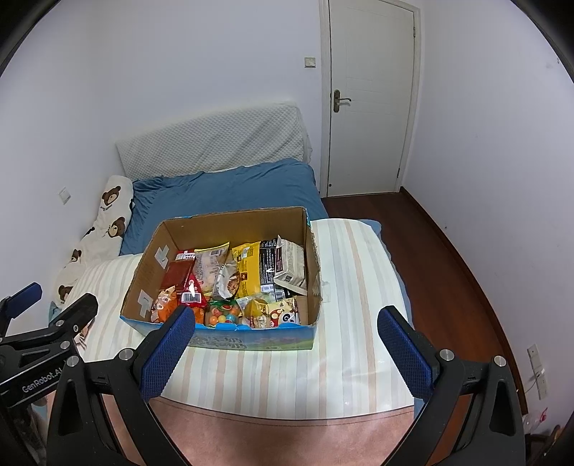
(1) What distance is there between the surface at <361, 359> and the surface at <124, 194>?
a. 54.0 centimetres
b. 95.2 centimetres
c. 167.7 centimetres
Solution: c
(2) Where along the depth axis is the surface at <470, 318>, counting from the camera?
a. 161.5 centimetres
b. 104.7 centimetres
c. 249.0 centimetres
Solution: b
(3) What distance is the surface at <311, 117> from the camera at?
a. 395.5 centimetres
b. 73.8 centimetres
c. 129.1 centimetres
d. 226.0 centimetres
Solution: c
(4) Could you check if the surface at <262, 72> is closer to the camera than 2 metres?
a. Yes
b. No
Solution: a
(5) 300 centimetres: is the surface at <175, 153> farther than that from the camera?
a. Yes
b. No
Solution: b
